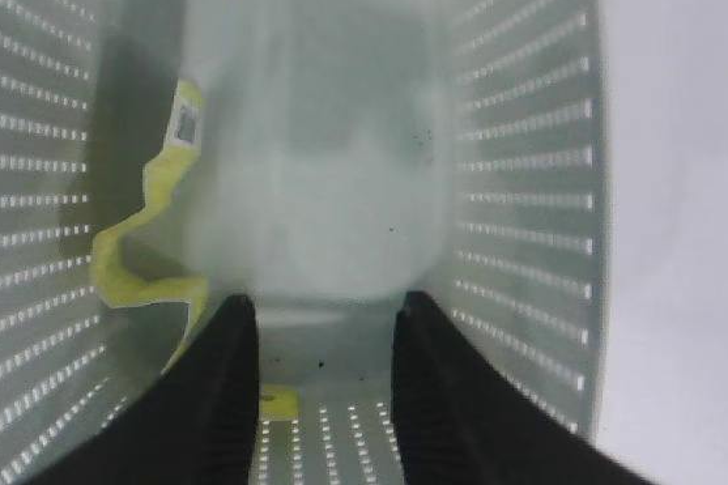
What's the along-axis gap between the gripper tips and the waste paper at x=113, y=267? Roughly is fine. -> 9 centimetres
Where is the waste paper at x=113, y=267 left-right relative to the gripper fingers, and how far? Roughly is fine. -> 7 centimetres left
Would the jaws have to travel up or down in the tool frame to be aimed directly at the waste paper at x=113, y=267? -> down
